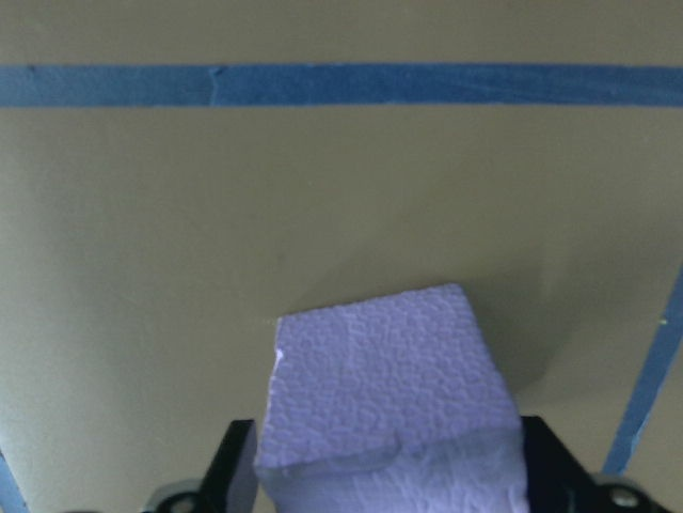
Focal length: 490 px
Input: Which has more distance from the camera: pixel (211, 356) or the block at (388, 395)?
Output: pixel (211, 356)
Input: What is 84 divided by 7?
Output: 12
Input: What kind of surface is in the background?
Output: A plain tan or brownish surface
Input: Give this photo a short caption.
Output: Gripper holding a textured purple block
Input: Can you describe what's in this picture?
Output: A pale purple block with a bumpy texture sits between dark gripper fingers above a plain tan surface marked with strips of blue tape.
